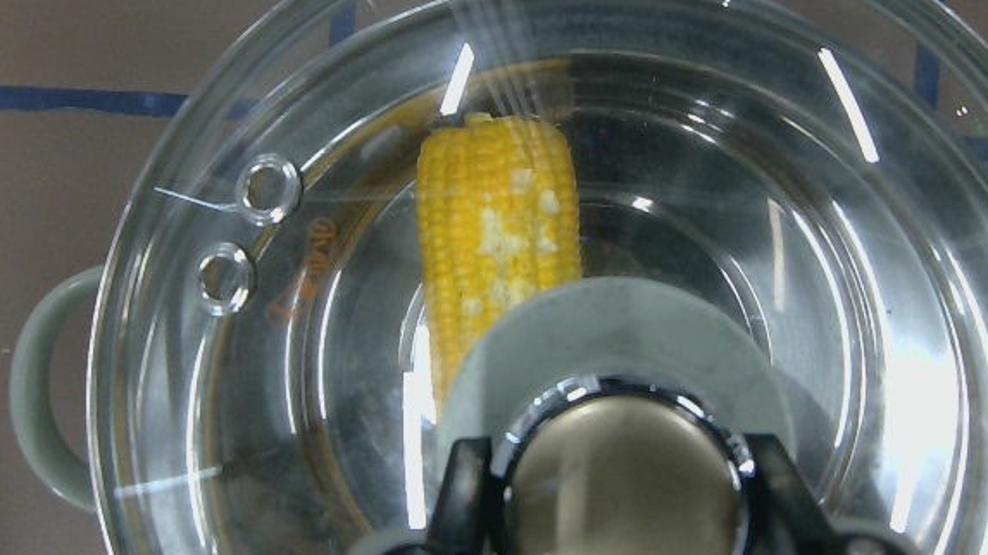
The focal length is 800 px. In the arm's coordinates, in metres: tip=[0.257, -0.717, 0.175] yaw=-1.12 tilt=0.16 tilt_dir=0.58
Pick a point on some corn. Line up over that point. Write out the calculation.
Corn: pixel (495, 178)
Where the gripper would land: (614, 479)
Gap right in the image ≈ -0.029 m
Gap up in the image ≈ 0.065 m
Image right, in the arm's axes = (cos(yaw), sin(yaw)) = (cos(-1.12), sin(-1.12)) = (0.436, -0.900)
Image up, in the arm's axes = (-sin(yaw), cos(yaw)) = (0.900, 0.436)
Move = gap right × image right + gap up × image up = -0.029 × (0.436, -0.900) + 0.065 × (0.900, 0.436) = (0.046, 0.054) m
New position = tip + move = (0.257, -0.717) + (0.046, 0.054) = (0.303, -0.663) m
Distance to move = √(0.046² + 0.054²) = 0.071 m
Lined up already (within 0.02 m)? 0.071 ≥ 0.02, so no
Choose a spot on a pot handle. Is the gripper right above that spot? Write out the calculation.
Pot handle: pixel (62, 471)
Where the gripper would land: (614, 479)
Gap right in the image ≈ -0.144 m
Gap up in the image ≈ -0.011 m
Image right, in the arm's axes = (cos(yaw), sin(yaw)) = (cos(-1.12), sin(-1.12)) = (0.436, -0.900)
Image up, in the arm's axes = (-sin(yaw), cos(yaw)) = (0.900, 0.436)
Move = gap right × image right + gap up × image up = -0.144 × (0.436, -0.900) + (-0.011) × (0.900, 0.436) = (-0.073, 0.125) m
New position = tip + move = (0.257, -0.717) + (-0.073, 0.125) = (0.184, -0.592) m
Distance to move = √((-0.073)² + 0.125²) = 0.145 m
Lined up (within 0.02 m)? 0.145 ≥ 0.02, so no
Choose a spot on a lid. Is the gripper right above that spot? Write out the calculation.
Lid: pixel (718, 54)
Where the gripper would land: (614, 479)
Gap right in the image ≈ 0.031 m
Gap up in the image ≈ 0.095 m
Image right, in the arm's axes = (cos(yaw), sin(yaw)) = (cos(-1.12), sin(-1.12)) = (0.436, -0.900)
Image up, in the arm's axes = (-sin(yaw), cos(yaw)) = (0.900, 0.436)
Move = gap right × image right + gap up × image up = 0.031 × (0.436, -0.900) + 0.095 × (0.900, 0.436) = (0.099, 0.014) m
New position = tip + move = (0.257, -0.717) + (0.099, 0.014) = (0.356, -0.703) m
Distance to move = √(0.099² + 0.014²) = 0.100 m
Lined up (within 0.02 m)? 0.100 ≥ 0.02, so no
